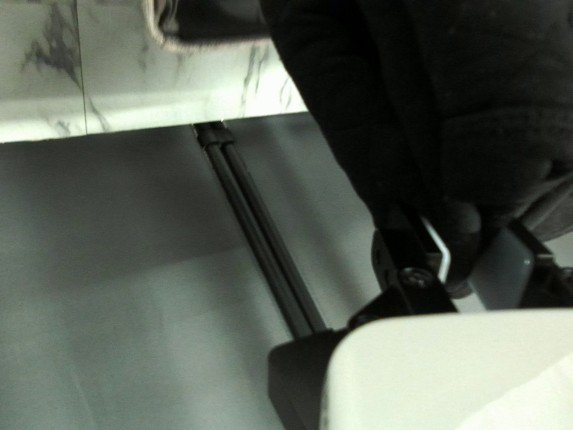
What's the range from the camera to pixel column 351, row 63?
0.143 metres
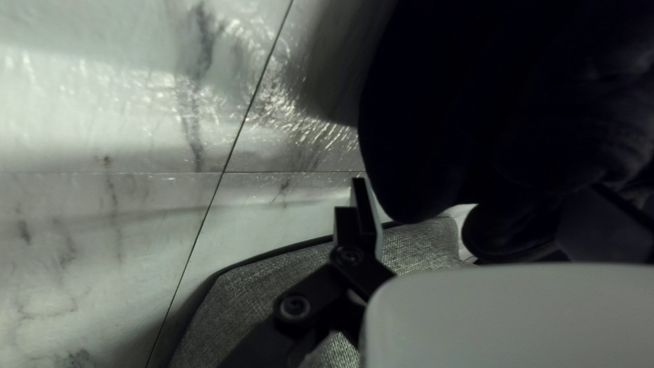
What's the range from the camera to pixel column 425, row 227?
0.299 metres
